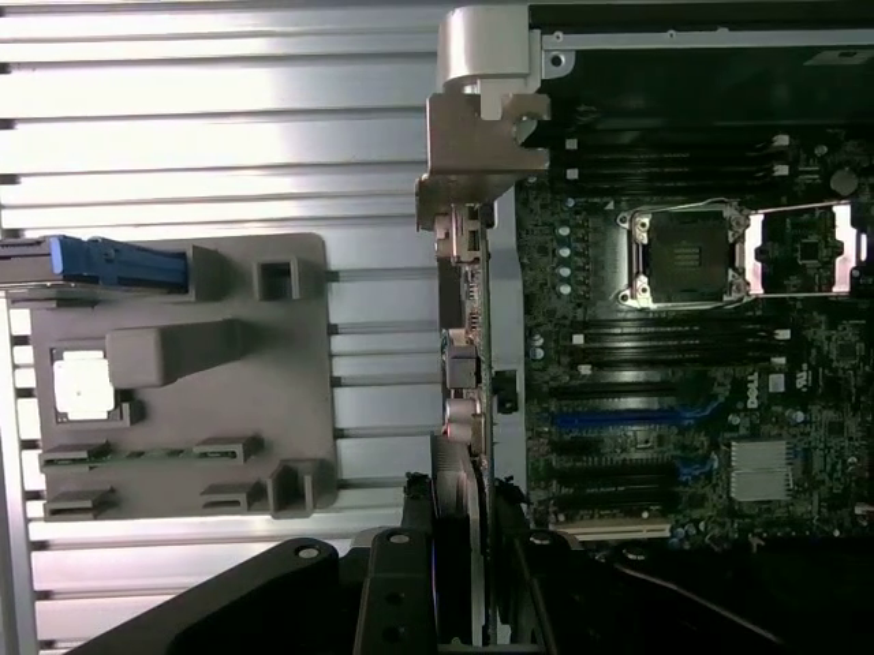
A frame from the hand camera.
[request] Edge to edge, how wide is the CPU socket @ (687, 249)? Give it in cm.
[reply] I'd put it at 8.2 cm.
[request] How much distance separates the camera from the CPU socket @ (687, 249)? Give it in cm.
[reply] Looks like 38.4 cm.
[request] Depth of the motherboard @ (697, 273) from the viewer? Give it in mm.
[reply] The motherboard @ (697, 273) sits about 385 mm away.
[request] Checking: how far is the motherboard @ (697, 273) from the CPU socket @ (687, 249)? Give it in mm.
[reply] Best guess: 19 mm.
